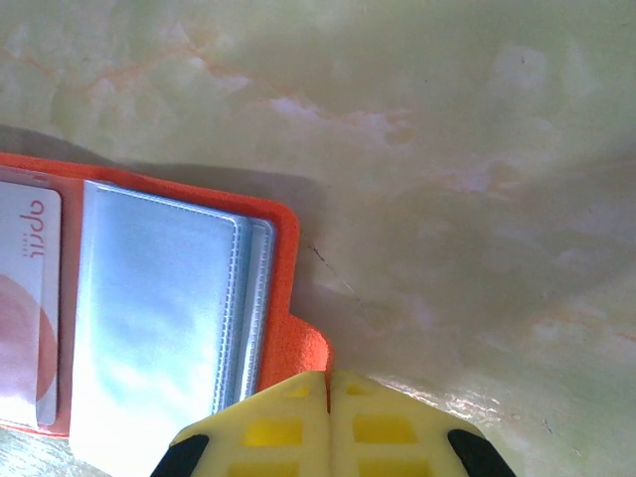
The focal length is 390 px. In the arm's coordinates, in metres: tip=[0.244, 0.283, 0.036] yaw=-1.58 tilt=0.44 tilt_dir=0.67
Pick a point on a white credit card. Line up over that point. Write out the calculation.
White credit card: at (30, 209)
Spot straight below the gripper: (351, 352)
Gap right in the picture ≈ -0.102 m
Gap up in the picture ≈ 0.046 m
Picture right, in the arm's axes = (cos(yaw), sin(yaw)) = (cos(-1.58), sin(-1.58)) = (-0.009, -1.000)
Picture up, in the arm's axes = (-sin(yaw), cos(yaw)) = (1.000, -0.009)
Move = gap right · picture right + gap up · picture up = -0.102 · (-0.009, -1.000) + 0.046 · (1.000, -0.009) = (0.047, 0.102) m
Goal = tip + move = (0.244, 0.283) + (0.047, 0.102) = (0.291, 0.385) m
Distance to move = √(0.047² + 0.102²) = 0.112 m
Lined up before moving (within 0.02 m)? 0.112 ≥ 0.02, so no
